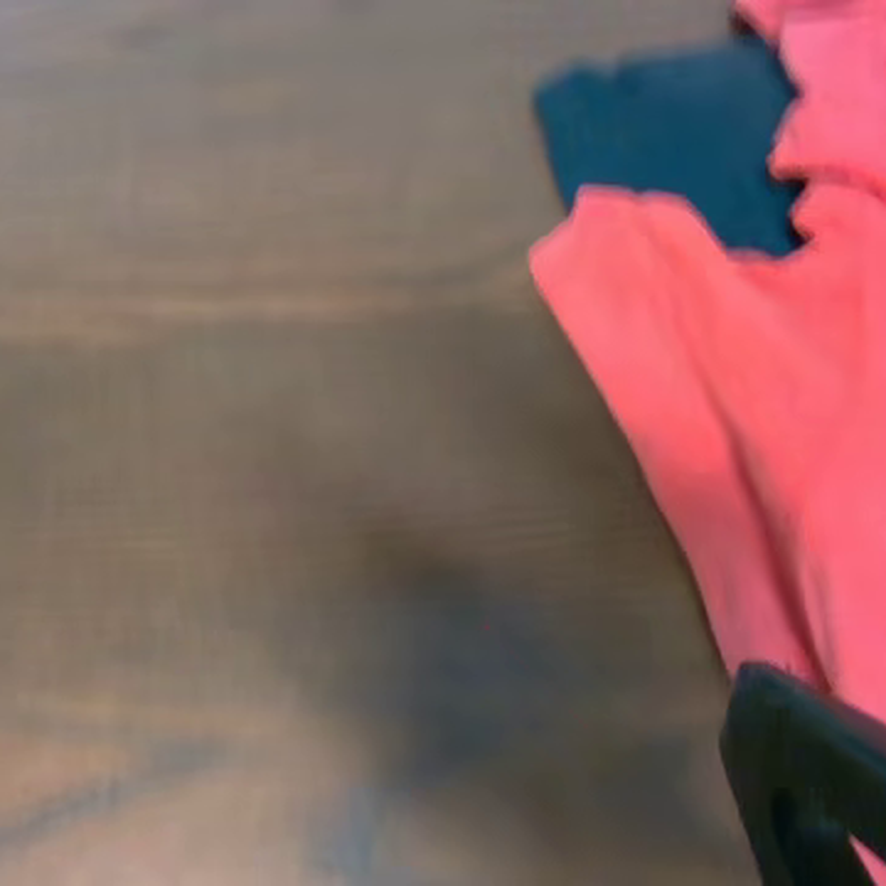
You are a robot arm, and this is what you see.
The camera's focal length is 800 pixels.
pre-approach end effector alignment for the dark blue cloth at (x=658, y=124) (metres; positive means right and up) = 0.15, 0.05
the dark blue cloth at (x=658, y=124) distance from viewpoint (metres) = 0.37
